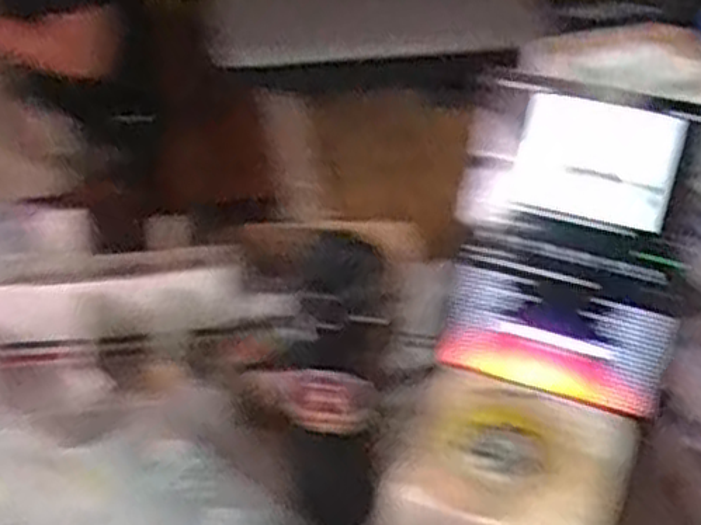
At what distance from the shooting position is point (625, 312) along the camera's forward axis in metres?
0.719

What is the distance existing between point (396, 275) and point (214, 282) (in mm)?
221

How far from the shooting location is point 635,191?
27.25 inches

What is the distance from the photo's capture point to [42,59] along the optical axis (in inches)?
77.20

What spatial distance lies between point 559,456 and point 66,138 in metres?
1.289

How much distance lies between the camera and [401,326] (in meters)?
0.999

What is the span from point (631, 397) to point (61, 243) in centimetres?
60.7

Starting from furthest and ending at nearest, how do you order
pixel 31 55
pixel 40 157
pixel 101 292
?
1. pixel 31 55
2. pixel 40 157
3. pixel 101 292

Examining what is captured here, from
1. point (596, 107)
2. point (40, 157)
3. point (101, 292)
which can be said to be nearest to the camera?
point (596, 107)

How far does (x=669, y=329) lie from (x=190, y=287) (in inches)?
16.52

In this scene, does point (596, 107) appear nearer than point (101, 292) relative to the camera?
Yes

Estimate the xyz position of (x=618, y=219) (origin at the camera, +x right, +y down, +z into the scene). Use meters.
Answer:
(0.199, -0.032, 0.701)

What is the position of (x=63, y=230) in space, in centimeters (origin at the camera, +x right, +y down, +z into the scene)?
(-30.5, -3.4, 100.7)

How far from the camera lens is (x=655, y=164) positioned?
0.687m

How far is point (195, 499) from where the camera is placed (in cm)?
72.7

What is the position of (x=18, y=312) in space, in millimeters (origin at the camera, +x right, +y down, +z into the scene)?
(-291, 44, 830)

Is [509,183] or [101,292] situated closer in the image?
[509,183]

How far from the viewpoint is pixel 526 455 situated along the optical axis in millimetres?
678

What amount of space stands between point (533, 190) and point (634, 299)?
0.374 feet

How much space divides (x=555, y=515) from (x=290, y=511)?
21.2 cm

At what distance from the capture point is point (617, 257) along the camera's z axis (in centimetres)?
71.2

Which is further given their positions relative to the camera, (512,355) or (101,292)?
(101,292)

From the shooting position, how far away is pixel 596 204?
700mm
